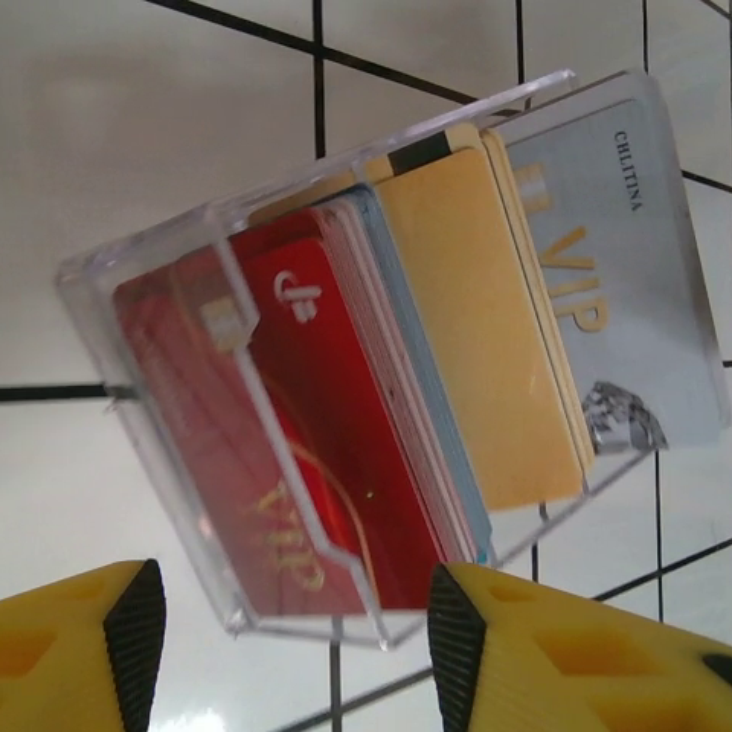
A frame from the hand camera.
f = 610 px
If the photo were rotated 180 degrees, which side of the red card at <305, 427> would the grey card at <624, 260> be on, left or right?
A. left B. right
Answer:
A
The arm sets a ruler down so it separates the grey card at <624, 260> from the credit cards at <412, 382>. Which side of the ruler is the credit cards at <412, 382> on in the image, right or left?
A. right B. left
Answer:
B
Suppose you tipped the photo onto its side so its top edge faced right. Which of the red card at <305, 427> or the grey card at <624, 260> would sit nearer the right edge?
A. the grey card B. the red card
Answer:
A
